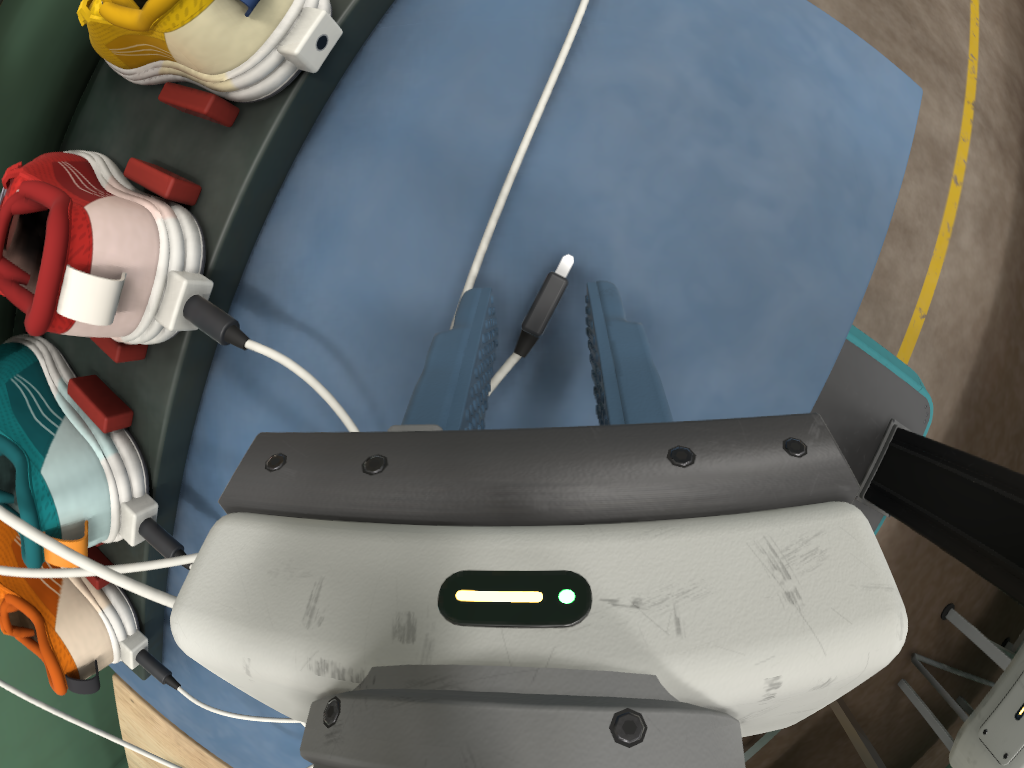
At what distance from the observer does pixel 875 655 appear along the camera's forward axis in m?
0.039

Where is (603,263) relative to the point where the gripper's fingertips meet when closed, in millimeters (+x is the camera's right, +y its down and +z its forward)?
(29, -25, 28)

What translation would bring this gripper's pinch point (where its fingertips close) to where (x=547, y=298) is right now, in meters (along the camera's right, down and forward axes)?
(0.004, -0.007, 0.016)

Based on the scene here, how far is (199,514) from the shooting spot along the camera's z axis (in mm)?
230

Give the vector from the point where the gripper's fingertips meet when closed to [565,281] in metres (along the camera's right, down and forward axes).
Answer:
(0.011, -0.013, 0.015)

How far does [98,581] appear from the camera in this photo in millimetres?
195

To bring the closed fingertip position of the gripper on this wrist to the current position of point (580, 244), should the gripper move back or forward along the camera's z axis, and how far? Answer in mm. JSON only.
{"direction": "forward", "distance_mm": 28}

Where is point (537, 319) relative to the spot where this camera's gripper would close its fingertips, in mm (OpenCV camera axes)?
(0, 1, 17)

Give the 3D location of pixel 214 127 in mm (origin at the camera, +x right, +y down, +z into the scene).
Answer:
(-146, -125, 170)

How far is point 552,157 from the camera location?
0.609 feet

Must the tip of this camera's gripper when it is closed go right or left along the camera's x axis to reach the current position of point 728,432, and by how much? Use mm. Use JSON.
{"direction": "right", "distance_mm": 26}

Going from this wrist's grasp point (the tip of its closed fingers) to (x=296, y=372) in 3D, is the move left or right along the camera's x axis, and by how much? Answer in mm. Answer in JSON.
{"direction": "left", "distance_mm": 94}

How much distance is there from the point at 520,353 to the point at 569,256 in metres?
0.044

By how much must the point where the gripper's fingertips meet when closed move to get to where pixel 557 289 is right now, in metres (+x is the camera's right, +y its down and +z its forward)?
(0.007, -0.010, 0.015)

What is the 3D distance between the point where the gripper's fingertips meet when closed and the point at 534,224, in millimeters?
51

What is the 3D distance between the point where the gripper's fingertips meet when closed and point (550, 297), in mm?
18

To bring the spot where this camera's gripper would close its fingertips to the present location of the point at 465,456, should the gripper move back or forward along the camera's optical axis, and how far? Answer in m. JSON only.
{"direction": "back", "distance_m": 0.086}

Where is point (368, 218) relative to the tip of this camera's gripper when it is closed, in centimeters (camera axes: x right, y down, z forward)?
(-7.6, -5.0, 3.6)
